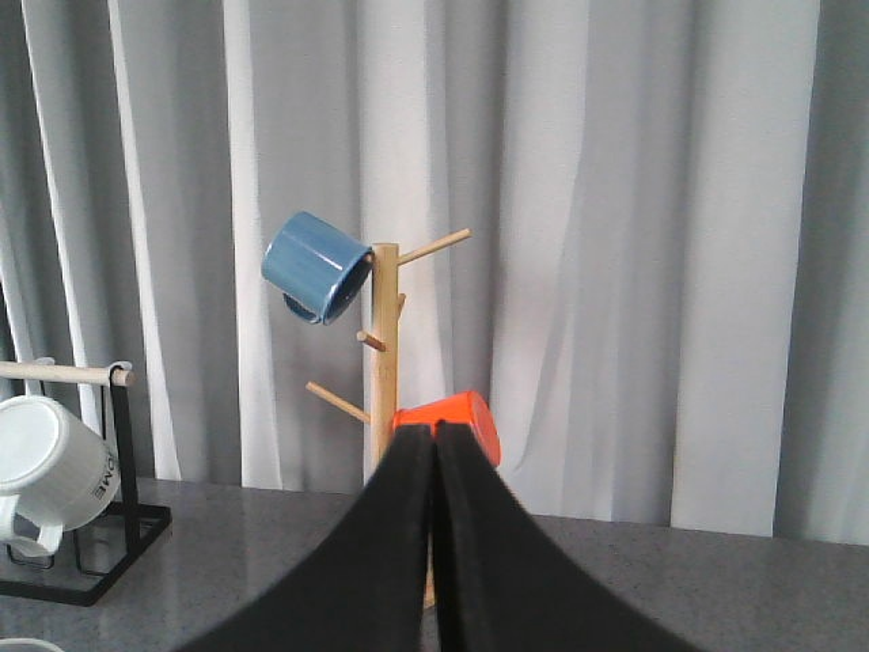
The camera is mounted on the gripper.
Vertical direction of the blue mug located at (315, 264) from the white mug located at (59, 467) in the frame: up
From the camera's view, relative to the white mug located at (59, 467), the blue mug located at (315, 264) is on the right.
